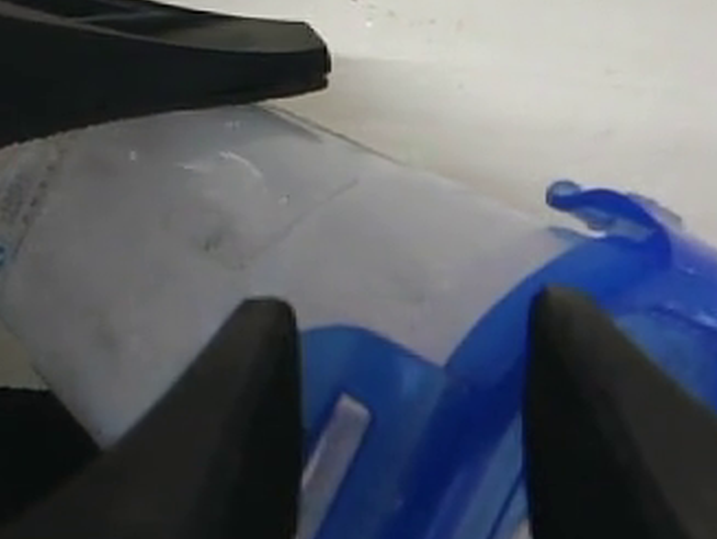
- Which one is more in the foreground, the spot at <643, 1> or the spot at <468, 476>?
A) the spot at <468, 476>
B) the spot at <643, 1>
- A
- From the viewpoint of this shot, is the spot at <676, 40> under 60 cm away?
A) No
B) Yes
- B
- What distance separates the spot at <538, 178> from the camera?
A) 14.4 cm
B) 7.9 cm
C) 26.1 cm
D) 47.3 cm
- C
